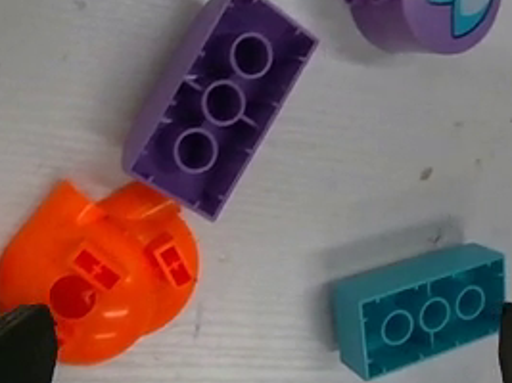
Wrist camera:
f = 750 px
> With the origin at the small teal brick located at <403, 313> and x increasing to the right in the image, is the purple brick located at <208, 113>'s x coordinate negative or positive?
negative
> Were the photo printed and hung upside down on a wall, which of the small teal brick located at <403, 313> or the purple brick located at <208, 113> would be seen nearer the floor?
the purple brick
> To make the small teal brick located at <403, 313> bump the purple brick located at <208, 113> by a sideways shove, should the shove go leftward or rightward, as the camera sees it?
leftward
